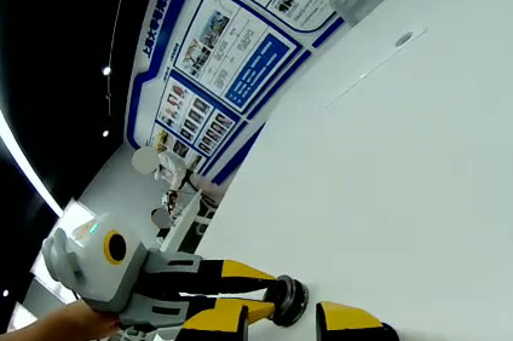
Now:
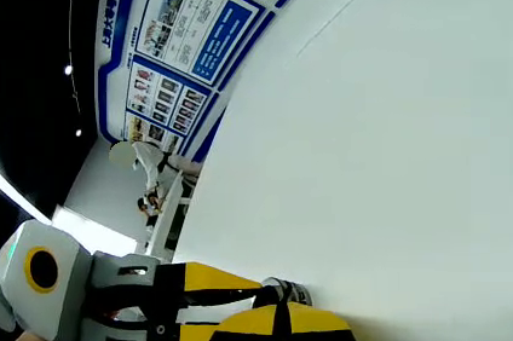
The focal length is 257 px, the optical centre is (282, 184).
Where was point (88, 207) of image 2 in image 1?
[102, 207]
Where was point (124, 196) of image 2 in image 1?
[137, 204]
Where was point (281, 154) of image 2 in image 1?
[302, 191]
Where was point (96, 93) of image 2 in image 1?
[128, 99]
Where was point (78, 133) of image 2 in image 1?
[104, 134]
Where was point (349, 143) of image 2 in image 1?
[351, 190]
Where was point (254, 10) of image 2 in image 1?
[292, 46]
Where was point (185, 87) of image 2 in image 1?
[216, 110]
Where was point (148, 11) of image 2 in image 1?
[191, 30]
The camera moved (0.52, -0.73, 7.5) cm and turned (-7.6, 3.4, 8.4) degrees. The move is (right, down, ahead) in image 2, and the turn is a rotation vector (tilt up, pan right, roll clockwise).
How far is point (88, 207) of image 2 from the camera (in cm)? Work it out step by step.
Same point in image 1: (102, 207)
Lens distortion: too large to triangulate
Estimated depth ~ 331.0 cm
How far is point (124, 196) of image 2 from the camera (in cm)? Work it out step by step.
Same point in image 1: (137, 204)
Lens distortion: too large to triangulate
Estimated depth ~ 365.7 cm
